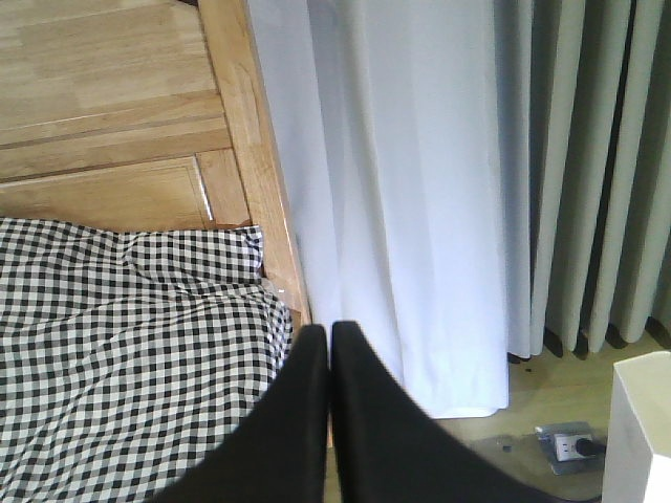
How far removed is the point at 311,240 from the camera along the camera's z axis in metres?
1.039

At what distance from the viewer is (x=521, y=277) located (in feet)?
3.912

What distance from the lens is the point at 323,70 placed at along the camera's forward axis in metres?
0.941

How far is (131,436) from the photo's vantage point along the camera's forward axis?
650mm

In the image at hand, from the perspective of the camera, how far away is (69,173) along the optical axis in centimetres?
88.4

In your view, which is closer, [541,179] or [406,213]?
[406,213]

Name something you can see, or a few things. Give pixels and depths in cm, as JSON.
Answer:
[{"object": "floor socket", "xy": [565, 445], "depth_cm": 110.9}]

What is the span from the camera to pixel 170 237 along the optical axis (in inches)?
35.90

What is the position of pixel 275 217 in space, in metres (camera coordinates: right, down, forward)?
(-0.087, -0.019, 0.916)

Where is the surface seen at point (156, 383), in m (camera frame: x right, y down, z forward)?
(-0.228, 0.210, 0.714)

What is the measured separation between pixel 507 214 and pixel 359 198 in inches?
13.56

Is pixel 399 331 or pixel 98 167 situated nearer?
pixel 98 167

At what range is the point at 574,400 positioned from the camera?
123.4cm

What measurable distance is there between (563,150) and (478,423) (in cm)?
64.0

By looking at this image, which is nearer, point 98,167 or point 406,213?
point 98,167

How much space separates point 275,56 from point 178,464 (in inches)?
26.33

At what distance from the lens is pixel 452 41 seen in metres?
0.883

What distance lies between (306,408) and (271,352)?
70.2 cm
